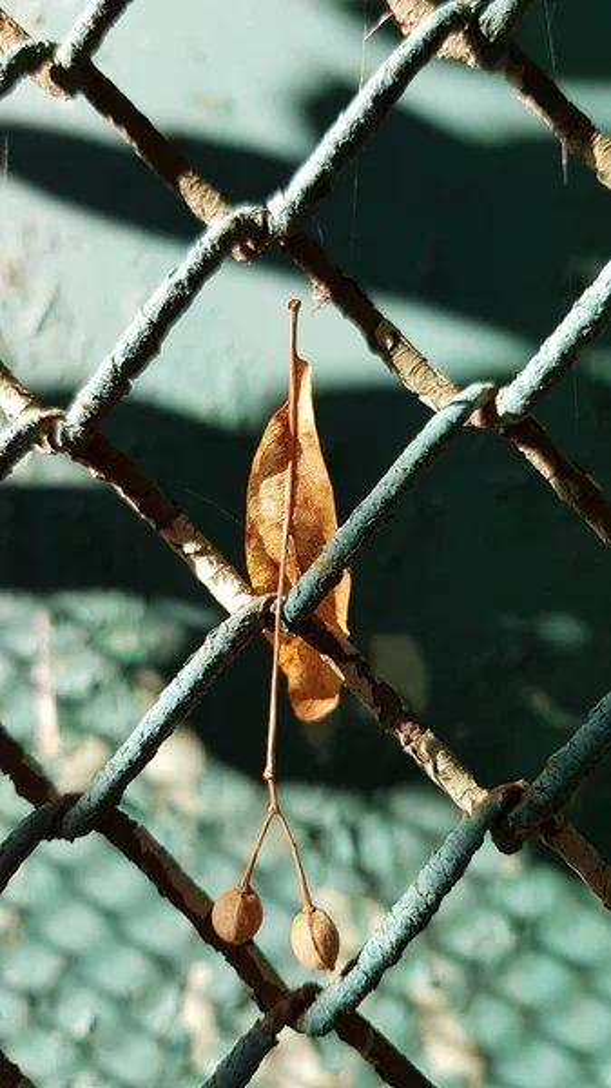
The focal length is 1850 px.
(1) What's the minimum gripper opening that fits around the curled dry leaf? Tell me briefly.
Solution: The width of the curled dry leaf is 0.014 meters.
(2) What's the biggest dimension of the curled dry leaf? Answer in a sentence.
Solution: At full length, the curled dry leaf measures close to 0.066 meters.
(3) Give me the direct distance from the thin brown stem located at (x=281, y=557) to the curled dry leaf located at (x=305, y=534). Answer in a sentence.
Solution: Measured point to point, the thin brown stem located at (x=281, y=557) and the curled dry leaf located at (x=305, y=534) are 0.011 meters apart.
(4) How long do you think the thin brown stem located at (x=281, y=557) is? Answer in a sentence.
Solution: The object referred to as the thin brown stem located at (x=281, y=557) is roughly 0.079 meters long.
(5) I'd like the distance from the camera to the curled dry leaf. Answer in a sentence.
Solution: Seen from the camera, the curled dry leaf lies at a depth of 0.297 meters.
